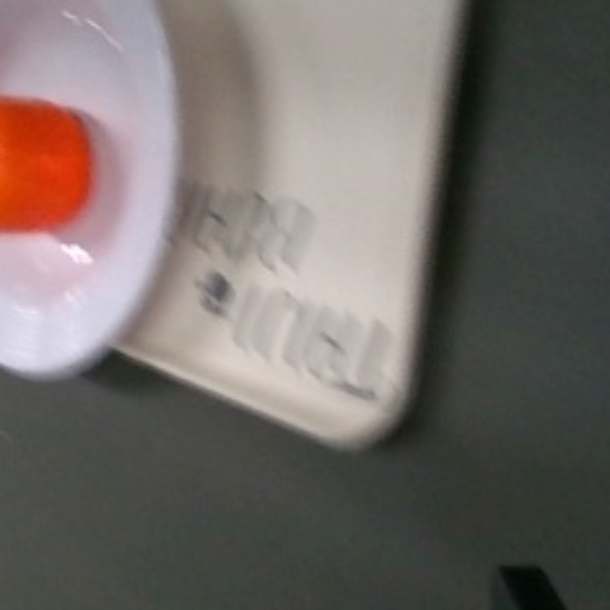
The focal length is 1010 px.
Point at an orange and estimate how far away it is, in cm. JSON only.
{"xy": [22, 162], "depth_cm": 45.6}
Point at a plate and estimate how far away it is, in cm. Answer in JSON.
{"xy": [110, 37], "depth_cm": 47.4}
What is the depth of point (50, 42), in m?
0.506
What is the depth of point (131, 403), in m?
0.483
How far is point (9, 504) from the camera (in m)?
0.561
